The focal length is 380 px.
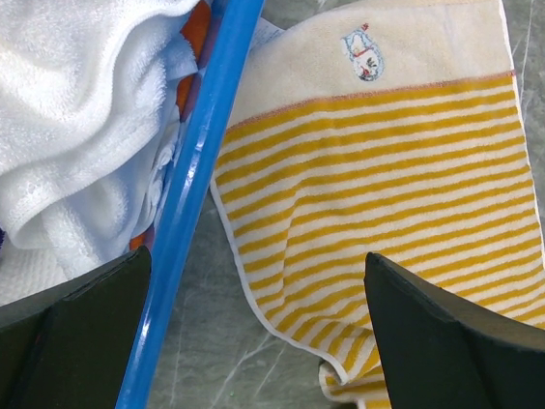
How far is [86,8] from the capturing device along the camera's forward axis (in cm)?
17.5

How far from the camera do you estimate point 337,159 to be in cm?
34.8

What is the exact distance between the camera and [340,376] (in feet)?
1.12

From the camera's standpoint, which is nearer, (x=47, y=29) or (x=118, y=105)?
(x=47, y=29)

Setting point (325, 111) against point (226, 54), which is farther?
point (325, 111)

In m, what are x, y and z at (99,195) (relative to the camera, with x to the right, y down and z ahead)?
(-0.094, -0.005, 0.203)

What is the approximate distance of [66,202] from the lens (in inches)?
6.99

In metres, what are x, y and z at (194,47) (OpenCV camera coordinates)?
(-0.057, -0.115, 0.279)

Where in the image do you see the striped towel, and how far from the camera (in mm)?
[389,173], 363 mm

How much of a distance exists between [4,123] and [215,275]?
0.668ft

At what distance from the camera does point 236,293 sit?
1.074 ft

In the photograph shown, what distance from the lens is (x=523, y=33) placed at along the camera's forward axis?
40.1cm

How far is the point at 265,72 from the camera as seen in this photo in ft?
1.08

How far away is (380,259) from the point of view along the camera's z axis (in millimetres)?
134

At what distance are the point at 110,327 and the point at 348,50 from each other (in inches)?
12.56

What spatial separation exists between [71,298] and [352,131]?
0.30 m

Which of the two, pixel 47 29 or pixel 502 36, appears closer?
pixel 47 29
